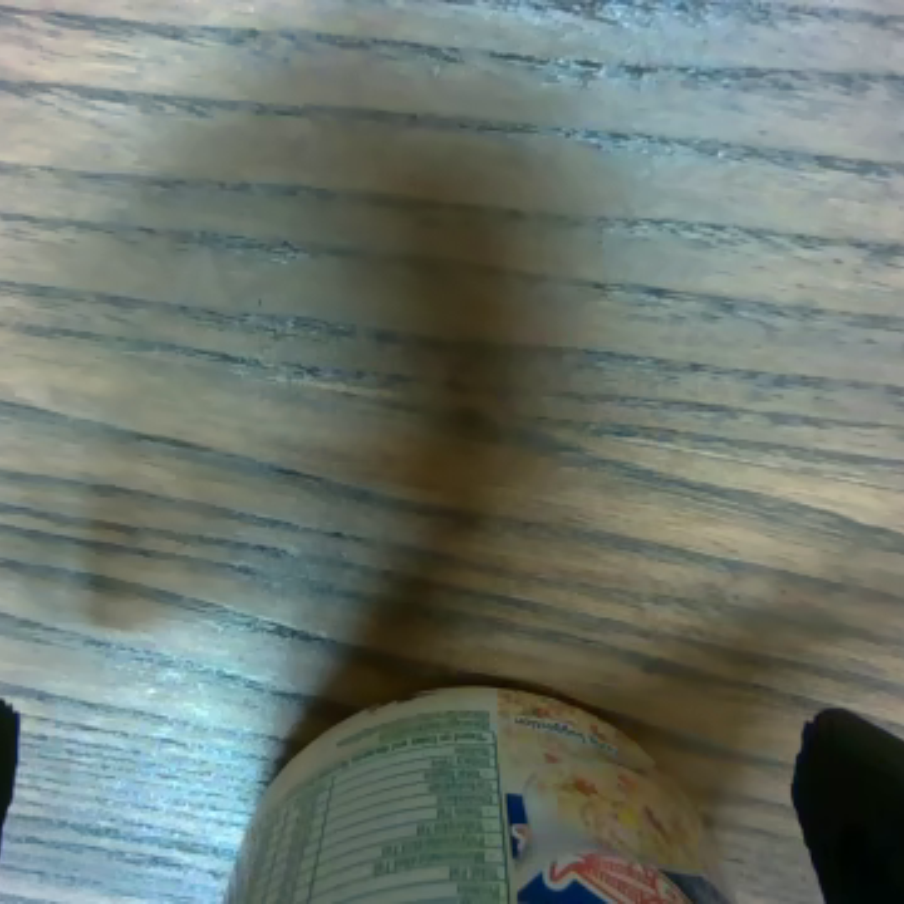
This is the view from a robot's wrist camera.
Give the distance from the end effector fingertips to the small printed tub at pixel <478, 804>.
1.1 centimetres.
